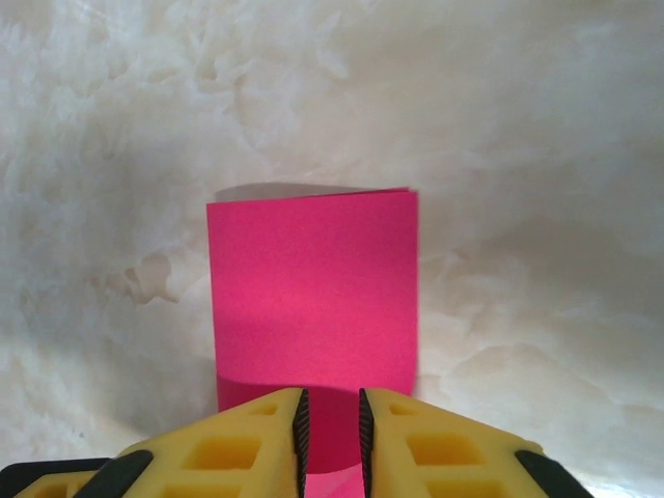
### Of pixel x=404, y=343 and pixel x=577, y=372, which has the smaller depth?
Pixel x=577, y=372

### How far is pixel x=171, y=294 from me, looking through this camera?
20.9 centimeters

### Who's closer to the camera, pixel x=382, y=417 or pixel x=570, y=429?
Pixel x=382, y=417

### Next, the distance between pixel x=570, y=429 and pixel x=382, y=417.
8.0 centimeters

